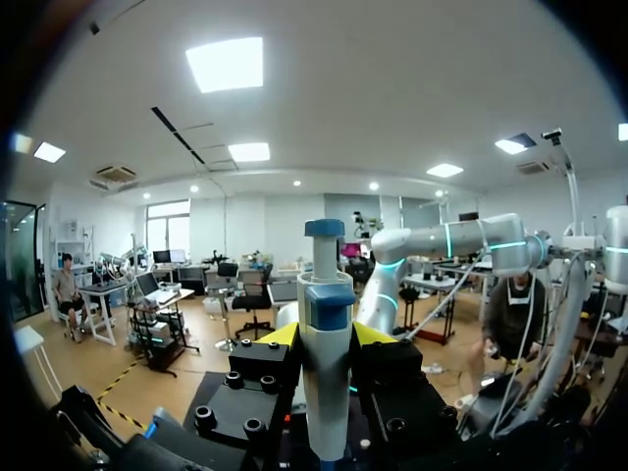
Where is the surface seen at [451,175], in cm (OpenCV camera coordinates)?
(294.4, -163.2, 396.2)

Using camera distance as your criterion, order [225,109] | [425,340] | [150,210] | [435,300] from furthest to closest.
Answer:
[150,210], [435,300], [425,340], [225,109]

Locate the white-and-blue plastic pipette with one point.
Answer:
[324,373]

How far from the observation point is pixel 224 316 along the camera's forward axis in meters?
2.178

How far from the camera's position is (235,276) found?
2.350 meters

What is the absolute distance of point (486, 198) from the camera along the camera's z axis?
4862 millimetres

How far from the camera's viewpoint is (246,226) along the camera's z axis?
16.396 ft

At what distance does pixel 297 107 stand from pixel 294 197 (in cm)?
354.1

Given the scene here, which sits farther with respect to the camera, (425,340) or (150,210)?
(150,210)

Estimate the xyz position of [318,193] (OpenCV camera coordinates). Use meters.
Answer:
(-0.154, -1.400, 5.498)

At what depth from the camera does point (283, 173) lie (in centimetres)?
368.2

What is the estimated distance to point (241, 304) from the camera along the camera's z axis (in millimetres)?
2343

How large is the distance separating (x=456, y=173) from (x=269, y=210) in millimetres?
4630

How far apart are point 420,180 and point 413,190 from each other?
102.7 cm

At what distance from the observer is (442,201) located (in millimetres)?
4497

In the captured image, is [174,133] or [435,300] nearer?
[174,133]

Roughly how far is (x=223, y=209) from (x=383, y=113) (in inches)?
175.07

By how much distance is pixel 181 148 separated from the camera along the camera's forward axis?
2.203 m
